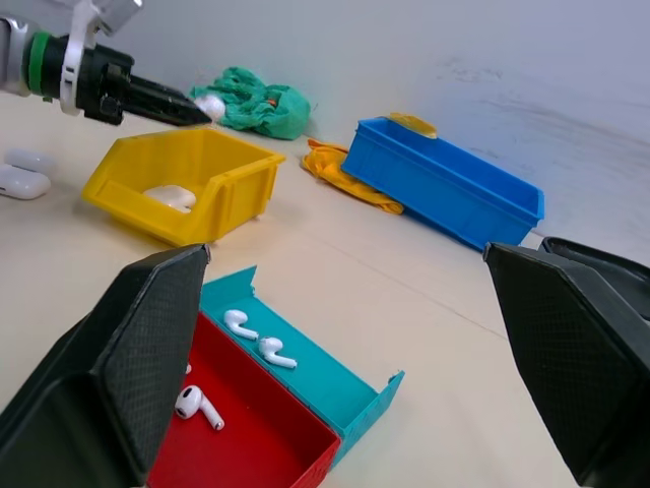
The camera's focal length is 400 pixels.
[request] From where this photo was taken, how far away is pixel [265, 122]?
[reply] Estimated at 79.6 centimetres.
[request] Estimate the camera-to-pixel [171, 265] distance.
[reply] The camera is 7.8 centimetres from pixel [171, 265].
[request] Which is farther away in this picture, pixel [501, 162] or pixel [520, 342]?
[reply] Looks like pixel [501, 162].
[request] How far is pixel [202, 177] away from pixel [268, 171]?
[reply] Best guess: 11.9 centimetres.
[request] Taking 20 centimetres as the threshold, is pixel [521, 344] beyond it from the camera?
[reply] nope
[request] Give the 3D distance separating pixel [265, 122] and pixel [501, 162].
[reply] Best guess: 46.5 centimetres.
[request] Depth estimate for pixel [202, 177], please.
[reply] 52.6 centimetres or so.
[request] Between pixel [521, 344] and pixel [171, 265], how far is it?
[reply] They're about 7.4 centimetres apart.
